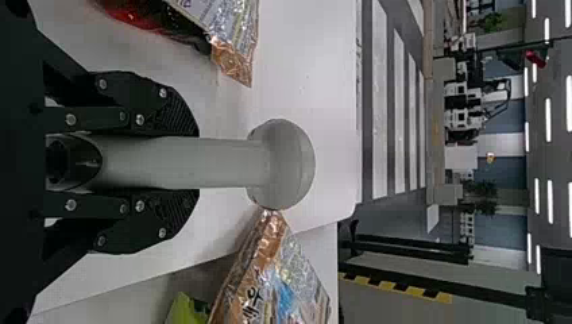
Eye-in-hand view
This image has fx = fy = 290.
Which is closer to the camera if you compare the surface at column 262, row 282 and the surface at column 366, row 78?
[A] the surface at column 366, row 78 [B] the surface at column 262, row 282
B
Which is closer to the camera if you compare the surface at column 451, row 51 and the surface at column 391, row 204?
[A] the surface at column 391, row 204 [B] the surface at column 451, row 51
A
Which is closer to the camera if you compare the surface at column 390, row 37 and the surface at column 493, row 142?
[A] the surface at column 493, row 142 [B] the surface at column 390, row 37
B
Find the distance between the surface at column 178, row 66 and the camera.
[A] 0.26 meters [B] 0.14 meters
A
